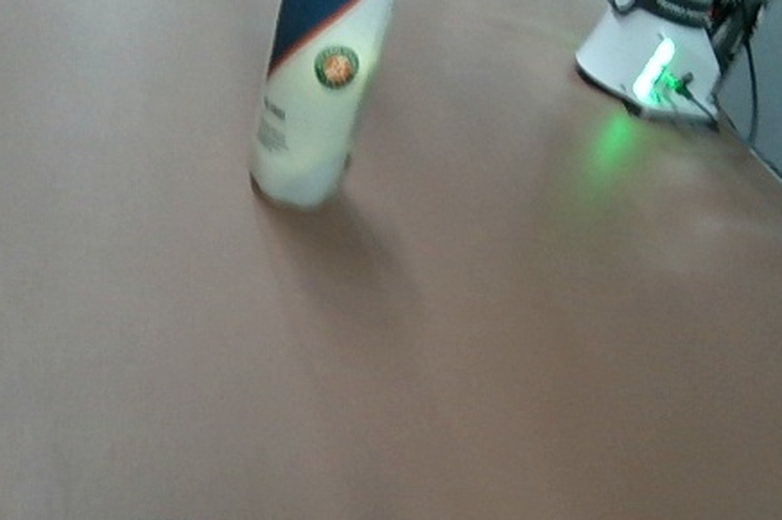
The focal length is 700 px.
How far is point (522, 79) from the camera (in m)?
0.879
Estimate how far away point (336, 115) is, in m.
0.479
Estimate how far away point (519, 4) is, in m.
1.110
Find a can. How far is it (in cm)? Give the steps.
Pixel: (325, 43)
Edge pixels: (274, 33), (380, 52)
Apparent size = sqrt((380 - 274)^2 + (52 - 33)^2) = 108 px
Actual size: about 7.0 cm
Depth = focal length * actual size / apparent size = 700 * 7.0 / 108 = 45.4 cm
